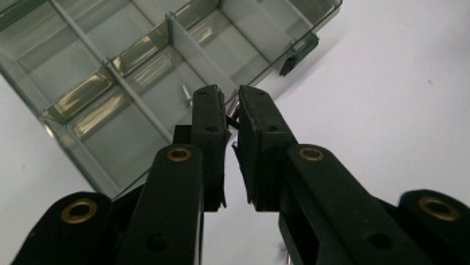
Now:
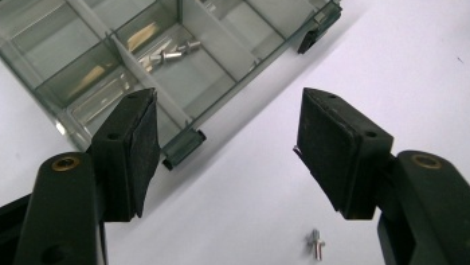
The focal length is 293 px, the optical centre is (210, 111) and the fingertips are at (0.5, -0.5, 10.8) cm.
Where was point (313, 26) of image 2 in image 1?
[291, 54]
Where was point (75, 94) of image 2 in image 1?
[76, 112]
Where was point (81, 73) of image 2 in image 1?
[81, 93]
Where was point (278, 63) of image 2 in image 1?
[262, 85]
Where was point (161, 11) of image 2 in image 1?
[154, 37]
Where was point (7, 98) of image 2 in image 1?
[13, 115]
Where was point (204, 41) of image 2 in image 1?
[192, 63]
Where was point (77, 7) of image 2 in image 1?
[77, 32]
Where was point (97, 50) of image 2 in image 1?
[96, 73]
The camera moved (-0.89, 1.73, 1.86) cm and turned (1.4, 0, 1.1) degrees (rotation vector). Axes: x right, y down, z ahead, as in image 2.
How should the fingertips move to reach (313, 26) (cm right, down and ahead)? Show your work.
Same point in image 1: (291, 54)
Lens distortion: small
With the camera's turn undone = (291, 54) rotated by (-1.4, 0, -1.1) degrees = (290, 60)
Parallax in y = 60 − 26 = 34 px
Pixels from centre = 60 − 111 = -51 px
Depth = (focal length × move down − pixels from centre × move ahead) / parallax = (293 × 1.73 − (-51) × 1.86) / 34 = (506.89 − (-94.86)) / 34 = 601.75 / 34 = 17.7 cm
Right of the camera = (x − centre x) × depth / focal length = (313 − 210) × 17.7 / 293 = 6.2 cm
Down from the camera = (y − centre y) × depth / focal length = (26 − 111) × 17.7 / 293 = -5.1 cm
Offset = (right, down, depth) − fingertips = (6.2, -5.1, 17.7) − (0.5, -0.5, 10.8) = (5.7, -4.6, 6.9) cm
Is that point where the fingertips would close? no
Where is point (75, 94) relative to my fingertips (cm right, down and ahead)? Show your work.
Same point in image 1: (76, 112)
Lens distortion: small
With the camera's turn undone = (76, 112) rotated by (-1.4, 0, -1.1) degrees = (76, 122)
Parallax in y = 122 − 94 = 28 px
Pixels from centre = 122 − 111 = 11 px
Depth = (focal length × move down − pixels from centre × move ahead) / parallax = (293 × 1.73 − 11 × 1.86) / 28 = (506.89 − 20.46) / 28 = 486.43 / 28 = 17.4 cm
Right of the camera = (x − centre x) × depth / focal length = (75 − 210) × 17.4 / 293 = -8.0 cm
Down from the camera = (y − centre y) × depth / focal length = (94 − 111) × 17.4 / 293 = -1.0 cm
Offset = (right, down, depth) − fingertips = (-8.0, -1.0, 17.4) − (0.5, -0.5, 10.8) = (-8.5, -0.5, 6.6) cm
Is that point where the fingertips would close? no
